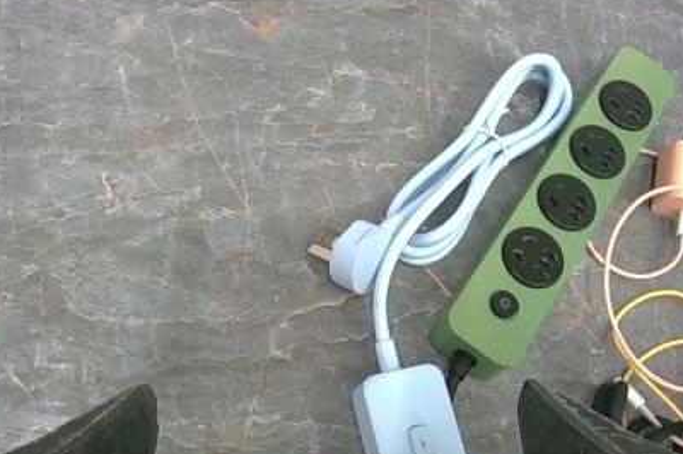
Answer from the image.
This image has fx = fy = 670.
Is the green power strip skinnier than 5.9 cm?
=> yes
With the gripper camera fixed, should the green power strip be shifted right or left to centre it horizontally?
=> left
